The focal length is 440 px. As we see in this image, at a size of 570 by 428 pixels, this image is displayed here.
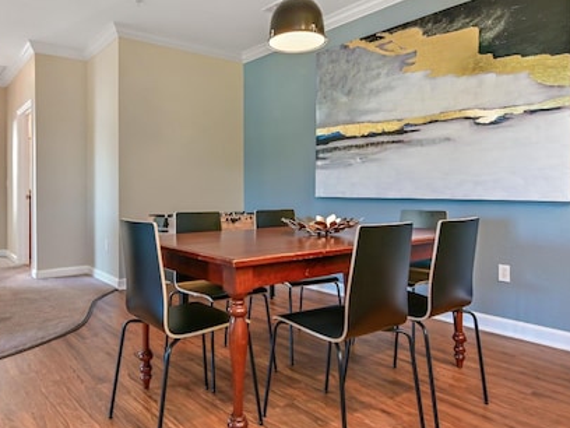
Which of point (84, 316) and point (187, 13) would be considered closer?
point (84, 316)

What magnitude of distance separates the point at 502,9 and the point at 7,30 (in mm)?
4396

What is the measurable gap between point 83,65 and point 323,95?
2.84 meters

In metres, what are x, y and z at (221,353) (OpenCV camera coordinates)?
(-0.40, 0.85, 2.67)

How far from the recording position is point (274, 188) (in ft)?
16.0

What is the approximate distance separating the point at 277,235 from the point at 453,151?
169 cm

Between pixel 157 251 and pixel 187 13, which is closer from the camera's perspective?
pixel 157 251

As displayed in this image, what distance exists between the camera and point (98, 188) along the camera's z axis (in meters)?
4.57

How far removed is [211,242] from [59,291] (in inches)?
107

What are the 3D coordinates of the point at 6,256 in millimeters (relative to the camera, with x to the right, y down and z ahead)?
(-4135, 641, 6013)

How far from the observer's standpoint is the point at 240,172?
5.22 m

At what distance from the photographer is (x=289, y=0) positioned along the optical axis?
2.31 m

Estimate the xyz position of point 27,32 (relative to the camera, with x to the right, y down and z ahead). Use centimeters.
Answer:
(-267, -188, 414)

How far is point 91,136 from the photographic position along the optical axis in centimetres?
471

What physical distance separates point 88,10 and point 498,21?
329cm

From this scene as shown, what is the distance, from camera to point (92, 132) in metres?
4.68

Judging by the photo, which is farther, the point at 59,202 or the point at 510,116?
the point at 59,202

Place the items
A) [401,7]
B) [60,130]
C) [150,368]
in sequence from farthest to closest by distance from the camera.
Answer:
1. [60,130]
2. [401,7]
3. [150,368]

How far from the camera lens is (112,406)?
188 cm

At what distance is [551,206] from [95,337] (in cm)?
307

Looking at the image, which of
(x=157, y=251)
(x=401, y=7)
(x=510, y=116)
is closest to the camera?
(x=157, y=251)

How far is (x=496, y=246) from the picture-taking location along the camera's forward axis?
3.26 metres

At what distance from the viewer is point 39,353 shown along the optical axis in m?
2.54
